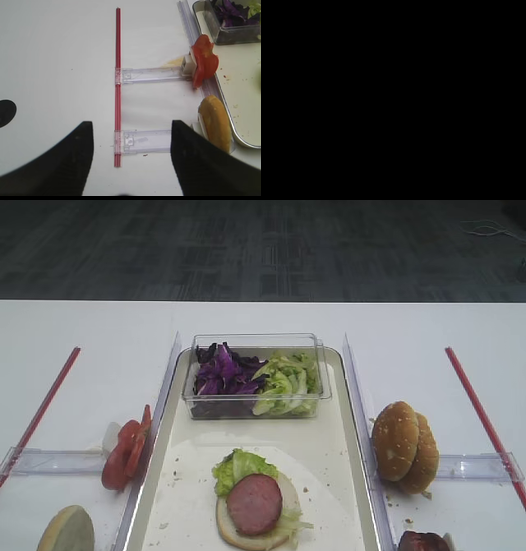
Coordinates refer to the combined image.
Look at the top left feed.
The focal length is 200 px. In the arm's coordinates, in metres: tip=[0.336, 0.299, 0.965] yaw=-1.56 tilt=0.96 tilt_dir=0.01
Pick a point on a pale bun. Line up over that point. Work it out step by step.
Pale bun: pixel (216, 127)
Going straight down, the gripper lands at: (132, 185)
Offset right in the image: about 0.107 m
Offset up in the image: about 0.055 m
Image right, in the arm's axes = (cos(yaw), sin(yaw)) = (cos(-1.56), sin(-1.56)) = (0.011, -1.000)
Image up, in the arm's axes = (-sin(yaw), cos(yaw)) = (1.000, 0.011)
Move = offset right * image right + offset up * image up = 0.107 * (0.011, -1.000) + 0.055 * (1.000, 0.011) = (0.056, -0.106) m
Target = tip + move = (0.336, 0.299) + (0.056, -0.106) = (0.392, 0.193) m
Length of the move = sqrt(0.056^2 + (-0.106)^2) = 0.120 m
Lined up already (within 0.02 m)? 0.120 >= 0.02, so no
